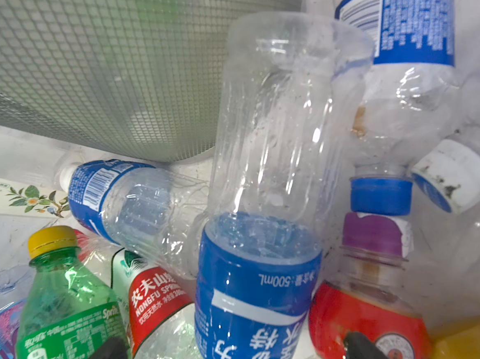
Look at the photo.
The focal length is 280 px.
[request] Direction check: does moving the green-labelled bottle to the red label at 342,315 mean going left or right in the image?
[reply] Right
[request] In terms of the image's left and right, which way does the blue bottle label at 95,175 go to reach the red label at 342,315?
[reply] Right
[request] Compared to the green-labelled bottle, is the blue bottle label at 95,175 down or up on screen?
[reply] Up
